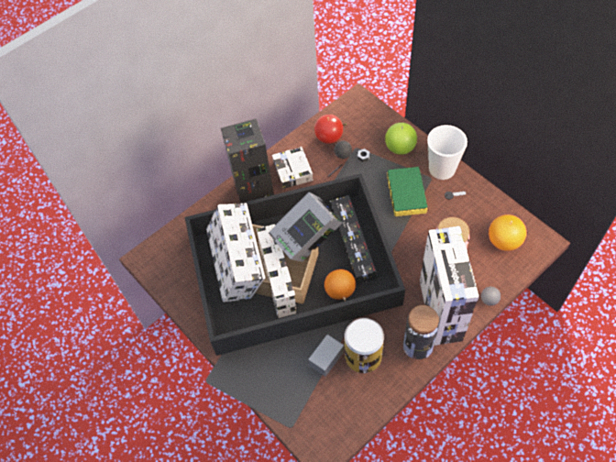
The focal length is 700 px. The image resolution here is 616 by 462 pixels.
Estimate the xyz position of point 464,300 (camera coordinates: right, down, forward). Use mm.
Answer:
(279, 124, 1248)

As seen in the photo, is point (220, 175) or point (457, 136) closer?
point (457, 136)

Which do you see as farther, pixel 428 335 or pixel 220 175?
pixel 220 175

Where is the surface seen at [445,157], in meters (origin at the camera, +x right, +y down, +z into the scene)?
(0.302, -0.162, 1.538)

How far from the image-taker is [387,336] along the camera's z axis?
1435 millimetres

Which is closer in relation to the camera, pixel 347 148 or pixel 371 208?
pixel 371 208

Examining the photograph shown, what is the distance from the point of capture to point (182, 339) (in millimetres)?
2182

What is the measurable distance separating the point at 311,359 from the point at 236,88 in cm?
74.1

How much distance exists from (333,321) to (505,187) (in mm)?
785

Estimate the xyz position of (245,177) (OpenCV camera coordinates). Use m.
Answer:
(-0.136, -0.116, 1.524)

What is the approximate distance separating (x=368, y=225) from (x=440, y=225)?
204 millimetres

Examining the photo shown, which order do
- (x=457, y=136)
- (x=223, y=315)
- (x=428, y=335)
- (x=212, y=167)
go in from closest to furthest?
(x=428, y=335) < (x=223, y=315) < (x=457, y=136) < (x=212, y=167)

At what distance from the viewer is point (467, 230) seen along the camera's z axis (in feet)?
4.623

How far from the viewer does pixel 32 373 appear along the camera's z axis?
84.72 inches

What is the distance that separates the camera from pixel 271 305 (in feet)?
4.861

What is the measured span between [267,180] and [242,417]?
0.824 meters

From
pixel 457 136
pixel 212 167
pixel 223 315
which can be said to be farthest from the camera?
pixel 212 167

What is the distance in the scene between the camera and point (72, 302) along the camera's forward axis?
7.450ft

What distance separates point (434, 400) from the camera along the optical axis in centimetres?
203.9

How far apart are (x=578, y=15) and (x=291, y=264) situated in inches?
30.75

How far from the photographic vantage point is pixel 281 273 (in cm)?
141.7

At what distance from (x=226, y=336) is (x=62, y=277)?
1.148 m

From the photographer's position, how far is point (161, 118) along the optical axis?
1639 millimetres
